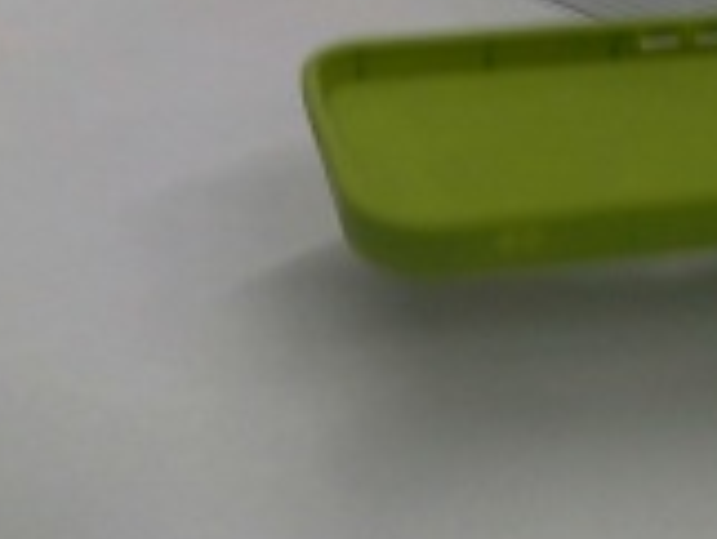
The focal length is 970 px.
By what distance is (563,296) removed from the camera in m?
0.244

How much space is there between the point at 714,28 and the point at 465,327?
0.095 m

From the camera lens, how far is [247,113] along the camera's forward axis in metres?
0.297

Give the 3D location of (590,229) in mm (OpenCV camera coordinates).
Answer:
(41, -8, 180)

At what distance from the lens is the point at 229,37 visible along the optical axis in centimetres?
33.9

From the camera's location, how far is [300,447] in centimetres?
19.2

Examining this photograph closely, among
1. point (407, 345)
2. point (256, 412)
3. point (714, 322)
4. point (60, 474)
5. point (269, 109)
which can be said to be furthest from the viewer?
point (269, 109)

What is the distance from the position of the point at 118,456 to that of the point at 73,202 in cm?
8.8

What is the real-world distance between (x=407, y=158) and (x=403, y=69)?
1.40 inches

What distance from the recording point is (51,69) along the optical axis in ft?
0.997

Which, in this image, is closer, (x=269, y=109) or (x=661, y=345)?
(x=661, y=345)

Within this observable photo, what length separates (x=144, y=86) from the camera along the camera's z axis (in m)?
0.303

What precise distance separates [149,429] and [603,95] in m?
0.125

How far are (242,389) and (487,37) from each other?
10.1cm

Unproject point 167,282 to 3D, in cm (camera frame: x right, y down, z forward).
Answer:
(-4.6, 0.3, 22.6)

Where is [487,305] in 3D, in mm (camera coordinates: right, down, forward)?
(29, 8, 236)

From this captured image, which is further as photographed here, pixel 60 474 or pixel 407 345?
pixel 407 345

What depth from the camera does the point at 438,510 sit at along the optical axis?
0.186 metres

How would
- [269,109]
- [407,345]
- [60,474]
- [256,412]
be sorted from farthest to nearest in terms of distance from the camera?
[269,109]
[407,345]
[256,412]
[60,474]

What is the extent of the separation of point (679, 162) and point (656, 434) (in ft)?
0.183

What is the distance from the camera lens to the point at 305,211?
25.8cm

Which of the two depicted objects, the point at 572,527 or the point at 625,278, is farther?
the point at 625,278

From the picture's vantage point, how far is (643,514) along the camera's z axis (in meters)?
0.193
